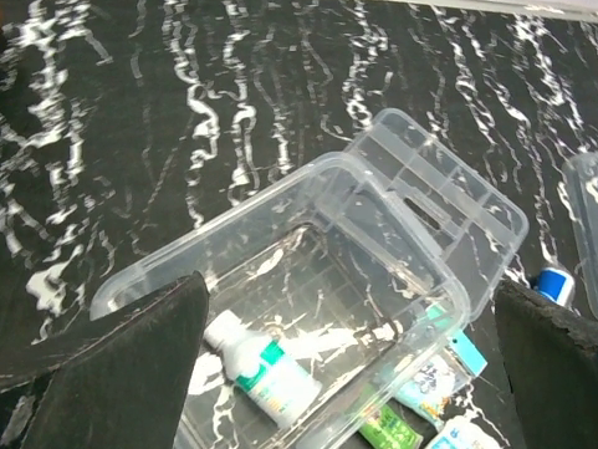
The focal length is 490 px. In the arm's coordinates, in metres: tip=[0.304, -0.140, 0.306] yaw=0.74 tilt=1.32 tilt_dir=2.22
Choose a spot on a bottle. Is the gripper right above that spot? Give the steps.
Bottle: pixel (281, 387)
Where the gripper would land: (243, 385)
Offset right in the image ≈ 0.028 m
Offset up in the image ≈ -0.001 m
Image right, in the arm's axes = (cos(yaw), sin(yaw)) = (cos(0.74), sin(0.74)) = (0.738, 0.674)
Image up, in the arm's axes = (-sin(yaw), cos(yaw)) = (-0.674, 0.738)
Move = offset right × image right + offset up × image up = 0.028 × (0.738, 0.674) + (-0.001) × (-0.674, 0.738) = (0.021, 0.018) m
Target = tip + move = (0.304, -0.140) + (0.021, 0.018) = (0.325, -0.122) m
Length of the move = √(0.021² + 0.018²) = 0.028 m
Lined up (within 0.02 m)? 0.028 ≥ 0.02, so no
